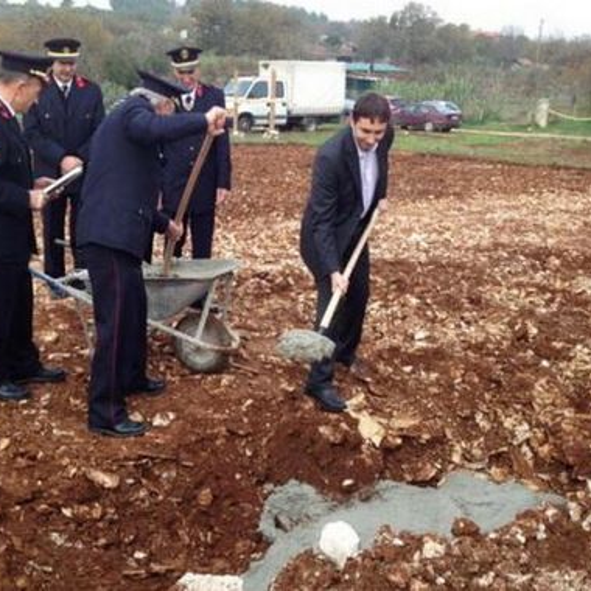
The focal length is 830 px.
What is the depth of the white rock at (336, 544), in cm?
361.7
